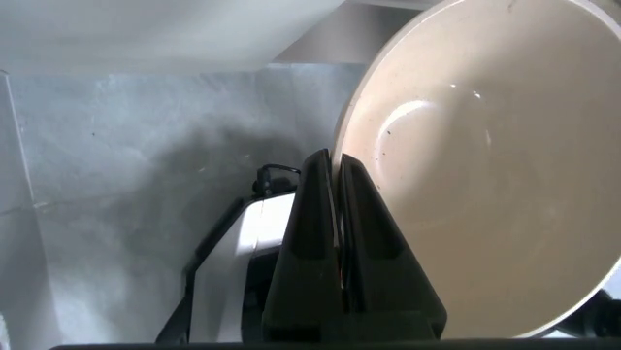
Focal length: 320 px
As for the spot at (132, 39) and the bowl seen at (485, 166), the farther away is the spot at (132, 39).
As for the spot at (561, 243) and the spot at (216, 325), the farther away is the spot at (216, 325).
As for the spot at (591, 229) and the spot at (110, 99), the farther away is the spot at (110, 99).
As for the spot at (171, 194) and the spot at (593, 191), the farther away is the spot at (171, 194).
